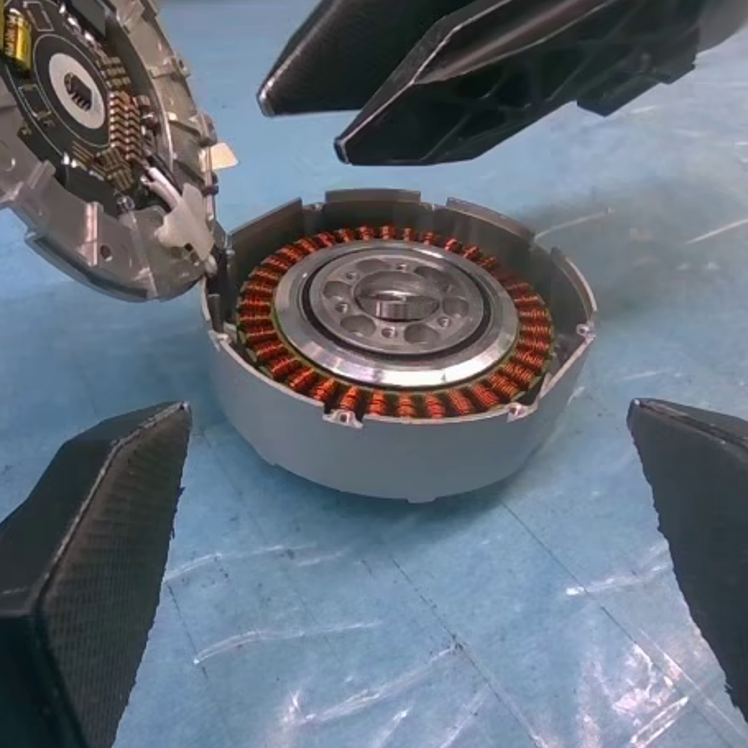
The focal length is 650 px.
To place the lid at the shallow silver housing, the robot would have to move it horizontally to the right in the image.
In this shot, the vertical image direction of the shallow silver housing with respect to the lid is down.
